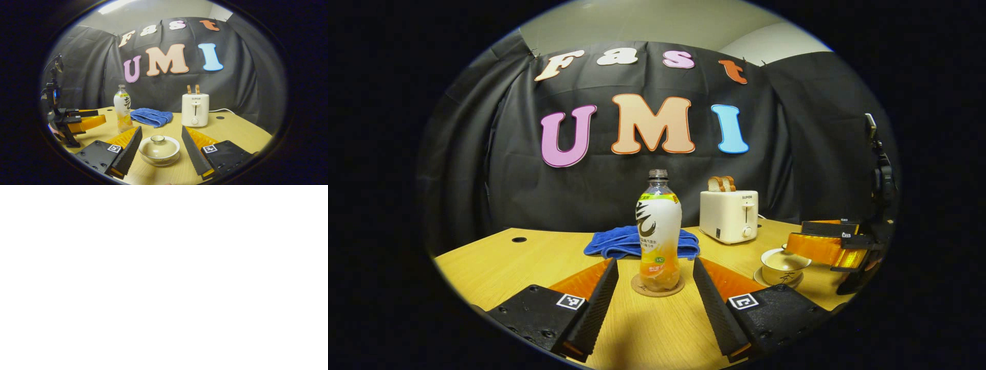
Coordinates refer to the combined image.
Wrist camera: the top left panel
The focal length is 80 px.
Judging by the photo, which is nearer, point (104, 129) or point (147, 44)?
point (104, 129)

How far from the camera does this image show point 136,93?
2.586 ft

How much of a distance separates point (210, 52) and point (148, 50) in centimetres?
59.4

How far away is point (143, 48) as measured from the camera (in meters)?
0.724

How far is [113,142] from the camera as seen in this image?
0.245 feet

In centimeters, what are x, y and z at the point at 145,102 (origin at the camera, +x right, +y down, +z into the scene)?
(-17.7, 9.1, 76.4)

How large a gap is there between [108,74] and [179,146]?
1071 mm

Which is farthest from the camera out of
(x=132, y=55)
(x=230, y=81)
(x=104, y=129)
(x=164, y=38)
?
(x=132, y=55)

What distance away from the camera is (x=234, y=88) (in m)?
0.459

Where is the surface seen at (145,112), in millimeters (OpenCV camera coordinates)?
(-109, 119, 462)

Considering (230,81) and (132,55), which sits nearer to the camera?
(230,81)

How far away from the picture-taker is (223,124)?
1.052ft

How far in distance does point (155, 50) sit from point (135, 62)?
24.4 cm

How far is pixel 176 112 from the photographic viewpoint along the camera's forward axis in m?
0.683

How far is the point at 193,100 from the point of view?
347mm

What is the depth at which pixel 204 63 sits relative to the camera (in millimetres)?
576

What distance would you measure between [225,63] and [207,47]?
0.232 metres

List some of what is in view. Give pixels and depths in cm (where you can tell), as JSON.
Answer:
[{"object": "bottle", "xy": [123, 113], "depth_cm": 27.2}, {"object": "wooden table", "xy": [241, 131]}, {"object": "knobbed lid", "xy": [157, 139], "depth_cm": 14.6}, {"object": "white toaster", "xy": [195, 109], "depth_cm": 34.5}, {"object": "cream teacup", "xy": [159, 150], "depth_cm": 12.5}]
